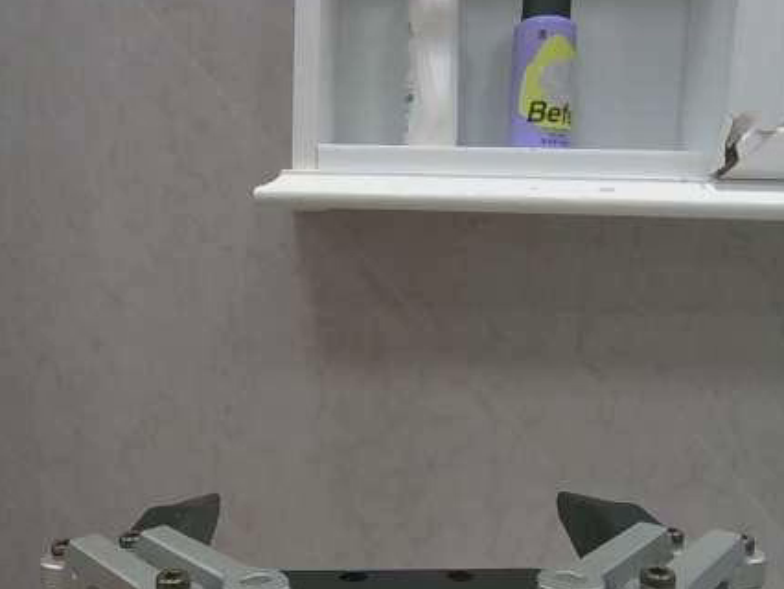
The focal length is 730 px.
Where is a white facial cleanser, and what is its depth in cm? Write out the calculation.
Location: (433, 41)
Edge pixels: (408, 41), (458, 41)
Size in pixels = 458 - 408 = 50 px
Real size ≈ 3.5 cm
Distance from the camera = focal length * real size / size in pixels = 730 * 3.5 / 50 = 51.1 cm
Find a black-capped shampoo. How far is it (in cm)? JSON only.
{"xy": [551, 65], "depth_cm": 49.7}
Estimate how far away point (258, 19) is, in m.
0.577
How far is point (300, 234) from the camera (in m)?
0.595
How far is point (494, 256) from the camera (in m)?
0.576
